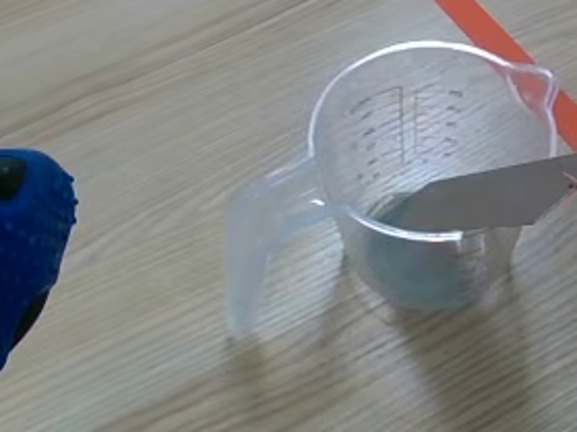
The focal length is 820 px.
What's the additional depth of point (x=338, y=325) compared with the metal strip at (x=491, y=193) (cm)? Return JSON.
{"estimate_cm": 8.9}

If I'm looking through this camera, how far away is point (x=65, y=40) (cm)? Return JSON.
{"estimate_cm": 47.7}

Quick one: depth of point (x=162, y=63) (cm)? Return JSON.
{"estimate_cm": 45.9}

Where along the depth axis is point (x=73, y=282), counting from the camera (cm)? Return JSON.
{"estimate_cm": 38.9}

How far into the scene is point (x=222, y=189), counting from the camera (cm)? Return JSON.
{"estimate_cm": 40.9}

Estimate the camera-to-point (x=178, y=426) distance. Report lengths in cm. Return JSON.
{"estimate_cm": 34.7}

